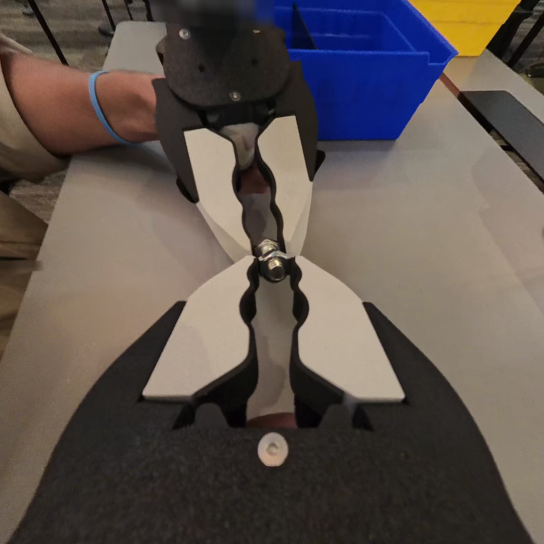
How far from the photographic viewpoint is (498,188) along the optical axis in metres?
0.318

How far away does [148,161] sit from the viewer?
1.008 ft

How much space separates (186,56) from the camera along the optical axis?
0.143m

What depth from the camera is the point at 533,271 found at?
0.837 ft

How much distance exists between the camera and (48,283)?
22.2 centimetres

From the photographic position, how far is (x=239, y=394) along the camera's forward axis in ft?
0.233

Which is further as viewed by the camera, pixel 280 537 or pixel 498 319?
pixel 498 319

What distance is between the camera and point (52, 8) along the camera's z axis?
7.613 feet

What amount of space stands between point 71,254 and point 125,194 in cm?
8.5

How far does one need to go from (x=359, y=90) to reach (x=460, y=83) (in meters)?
0.326

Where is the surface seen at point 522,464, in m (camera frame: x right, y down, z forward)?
(0.179, 0.138, 0.170)

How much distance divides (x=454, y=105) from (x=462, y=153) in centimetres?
13.0

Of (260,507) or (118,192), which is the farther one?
(118,192)

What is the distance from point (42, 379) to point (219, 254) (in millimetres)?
166

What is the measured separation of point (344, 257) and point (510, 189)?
0.261 metres

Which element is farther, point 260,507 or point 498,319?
point 498,319

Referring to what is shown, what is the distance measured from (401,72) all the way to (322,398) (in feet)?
1.151

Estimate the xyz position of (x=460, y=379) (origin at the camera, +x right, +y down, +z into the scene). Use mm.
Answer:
(155, 89, 198)

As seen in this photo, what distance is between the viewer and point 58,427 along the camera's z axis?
0.169 m

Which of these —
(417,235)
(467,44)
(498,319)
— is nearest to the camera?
(498,319)

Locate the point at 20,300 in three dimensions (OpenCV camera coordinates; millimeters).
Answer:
(-247, 28, 246)

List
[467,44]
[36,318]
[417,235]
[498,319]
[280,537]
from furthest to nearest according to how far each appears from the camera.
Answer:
[467,44] > [417,235] > [498,319] > [36,318] > [280,537]

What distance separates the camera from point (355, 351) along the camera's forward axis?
74 millimetres
